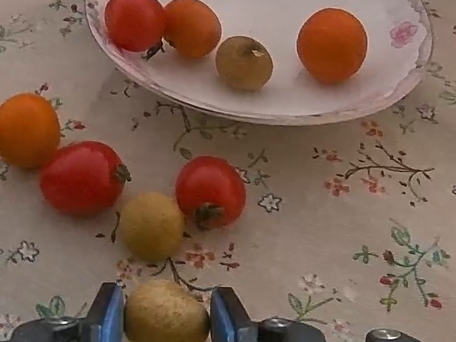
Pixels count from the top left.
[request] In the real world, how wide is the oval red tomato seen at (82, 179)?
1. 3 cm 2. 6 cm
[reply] 1
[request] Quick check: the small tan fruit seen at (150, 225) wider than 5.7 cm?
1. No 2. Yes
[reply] 1
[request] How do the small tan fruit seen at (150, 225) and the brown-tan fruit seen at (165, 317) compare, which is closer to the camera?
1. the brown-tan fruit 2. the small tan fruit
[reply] 1
